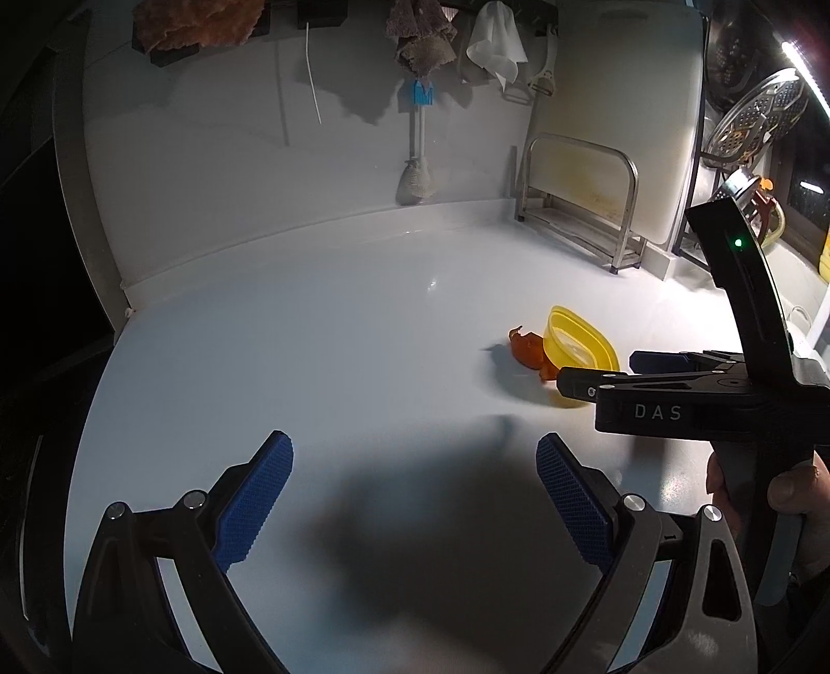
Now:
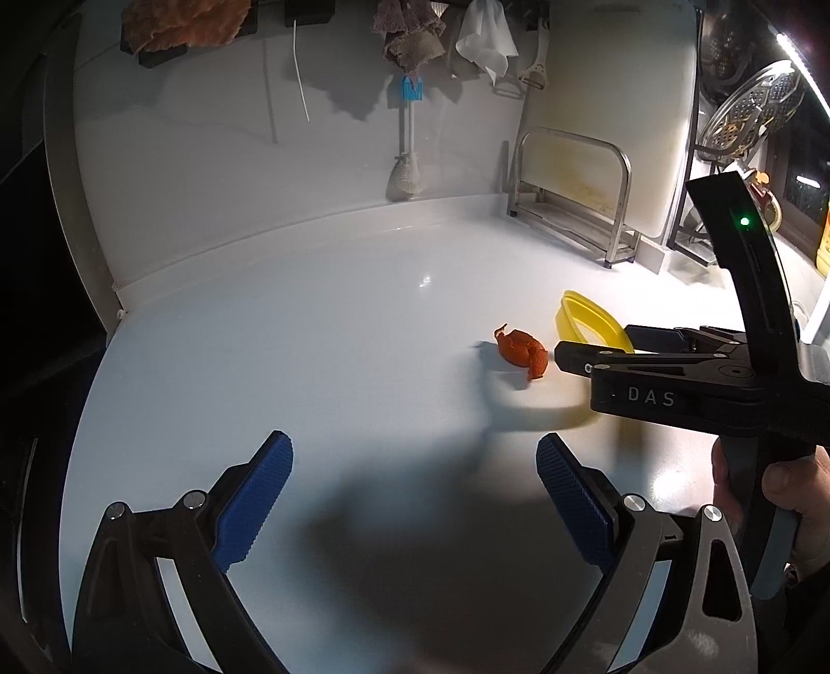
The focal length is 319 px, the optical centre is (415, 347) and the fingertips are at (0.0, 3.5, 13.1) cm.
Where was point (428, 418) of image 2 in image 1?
[435, 420]
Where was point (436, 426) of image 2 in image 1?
[442, 428]
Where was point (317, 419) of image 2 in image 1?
[321, 420]
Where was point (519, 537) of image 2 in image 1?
[524, 535]
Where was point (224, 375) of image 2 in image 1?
[232, 376]
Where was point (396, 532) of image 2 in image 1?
[405, 531]
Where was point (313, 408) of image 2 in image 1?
[323, 409]
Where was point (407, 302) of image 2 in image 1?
[416, 306]
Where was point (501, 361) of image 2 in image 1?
[514, 363]
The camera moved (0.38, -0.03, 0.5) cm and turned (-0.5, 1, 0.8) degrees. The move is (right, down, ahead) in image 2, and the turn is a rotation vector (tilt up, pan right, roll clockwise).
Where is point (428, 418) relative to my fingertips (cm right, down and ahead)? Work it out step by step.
Same point in image 1: (435, 420)
Lens distortion: small
Without the rotation = (435, 420) rotated by (0.5, -1, -0.8) degrees = (430, 417)
Parallax in x = 430 - 428 = 2 px, too small to triangulate
Depth ≈ 20.1 cm
Right of the camera ≈ 0.9 cm
Down from the camera ≈ 4.6 cm
Offset = (right, down, depth) - fingertips = (0.9, 4.6, 20.1) - (0.0, 3.5, 13.1) = (0.9, 1.1, 7.0) cm
Between the fingers? no
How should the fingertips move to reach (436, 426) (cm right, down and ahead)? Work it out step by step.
Same point in image 1: (442, 428)
Lens distortion: small
Without the rotation = (442, 428) rotated by (0.5, -1, -0.8) degrees = (437, 425)
Parallax in x = 437 - 436 = 1 px, too small to triangulate
Depth ≈ 19.6 cm
Right of the camera = (x - centre x) * depth / focal length = (436 - 415) * 19.6 / 319 = 1.3 cm
Down from the camera = (y - centre y) * depth / focal length = (426 - 347) * 19.6 / 319 = 4.9 cm
Offset = (right, down, depth) - fingertips = (1.3, 4.9, 19.6) - (0.0, 3.5, 13.1) = (1.3, 1.4, 6.5) cm
Between the fingers? no
